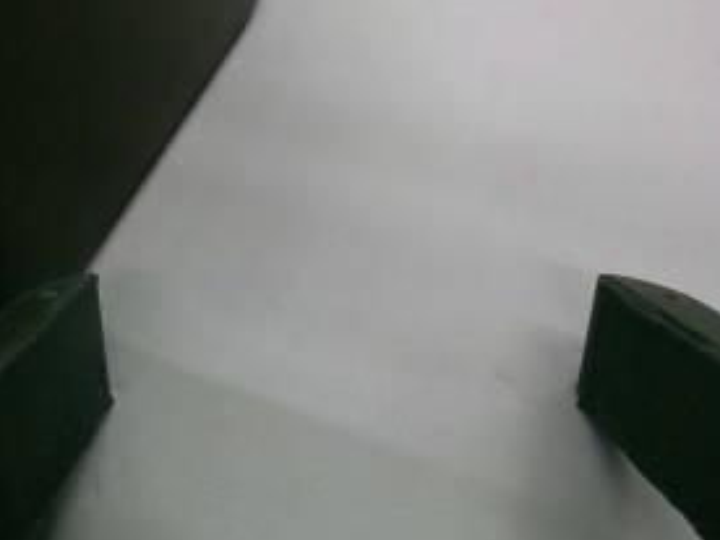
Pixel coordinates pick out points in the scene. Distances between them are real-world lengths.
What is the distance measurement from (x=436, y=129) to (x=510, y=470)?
0.317 ft

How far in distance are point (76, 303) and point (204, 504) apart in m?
0.059

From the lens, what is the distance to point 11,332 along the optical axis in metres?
0.071

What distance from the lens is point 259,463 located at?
12.4 cm

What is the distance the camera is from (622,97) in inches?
7.05

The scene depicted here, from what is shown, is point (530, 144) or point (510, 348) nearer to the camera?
point (510, 348)

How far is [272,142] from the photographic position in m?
0.166

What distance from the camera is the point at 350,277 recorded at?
0.147m

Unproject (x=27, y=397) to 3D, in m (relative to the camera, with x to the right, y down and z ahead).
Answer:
(-0.043, 0.017, 0.069)

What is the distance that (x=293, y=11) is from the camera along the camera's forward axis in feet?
0.635

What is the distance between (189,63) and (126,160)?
0.122ft

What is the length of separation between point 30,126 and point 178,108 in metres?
0.057

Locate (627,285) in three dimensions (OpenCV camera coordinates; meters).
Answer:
(0.042, 0.002, 0.096)

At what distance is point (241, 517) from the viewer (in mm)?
119

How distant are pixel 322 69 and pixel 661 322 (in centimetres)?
13.1

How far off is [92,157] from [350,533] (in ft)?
0.345

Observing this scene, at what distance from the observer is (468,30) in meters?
0.192

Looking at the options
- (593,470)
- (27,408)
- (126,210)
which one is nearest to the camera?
(27,408)

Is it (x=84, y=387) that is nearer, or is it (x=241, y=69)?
(x=84, y=387)

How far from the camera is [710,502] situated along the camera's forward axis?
7.8 centimetres

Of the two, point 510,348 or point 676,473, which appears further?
point 510,348

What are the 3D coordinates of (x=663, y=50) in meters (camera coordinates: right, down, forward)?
(0.095, -0.069, 0.189)

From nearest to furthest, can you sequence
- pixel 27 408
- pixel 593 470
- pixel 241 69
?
pixel 27 408 < pixel 593 470 < pixel 241 69
